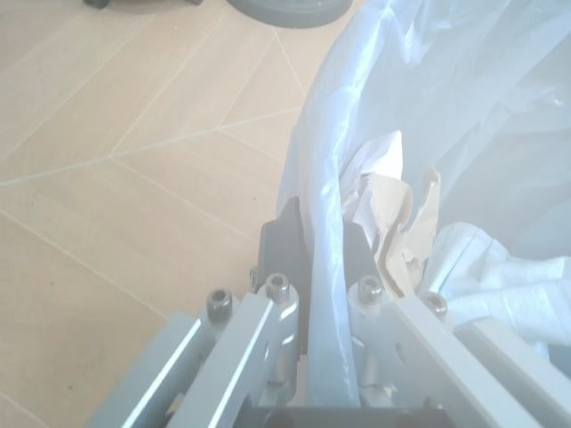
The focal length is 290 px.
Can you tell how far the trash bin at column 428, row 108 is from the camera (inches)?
6.6 inches

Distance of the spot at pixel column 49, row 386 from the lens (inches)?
14.4 inches

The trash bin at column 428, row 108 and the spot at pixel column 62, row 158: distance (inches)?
23.1 inches

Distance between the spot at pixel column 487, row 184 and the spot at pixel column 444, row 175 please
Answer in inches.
1.2 inches

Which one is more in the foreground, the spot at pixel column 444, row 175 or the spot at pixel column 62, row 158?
The spot at pixel column 444, row 175

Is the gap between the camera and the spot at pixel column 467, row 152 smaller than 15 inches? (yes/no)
Yes

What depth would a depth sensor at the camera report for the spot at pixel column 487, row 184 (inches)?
7.7 inches

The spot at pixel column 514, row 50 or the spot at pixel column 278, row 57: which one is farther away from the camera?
The spot at pixel column 278, row 57

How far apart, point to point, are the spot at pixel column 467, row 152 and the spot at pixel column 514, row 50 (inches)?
1.9 inches

